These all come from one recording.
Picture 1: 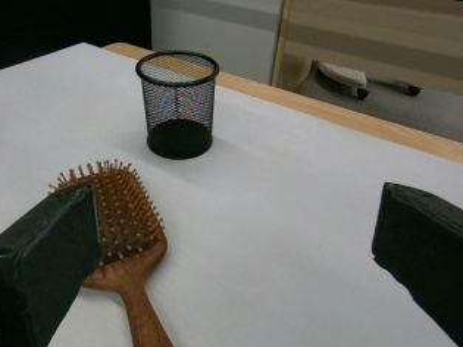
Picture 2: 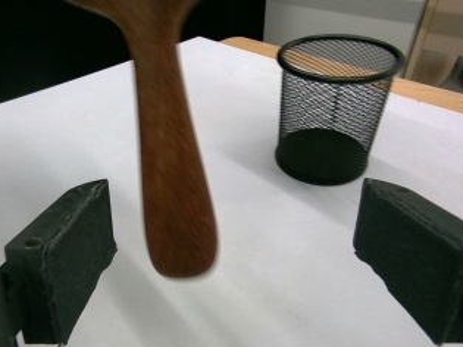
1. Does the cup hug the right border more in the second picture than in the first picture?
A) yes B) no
A
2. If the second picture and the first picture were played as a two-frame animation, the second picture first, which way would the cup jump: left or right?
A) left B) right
A
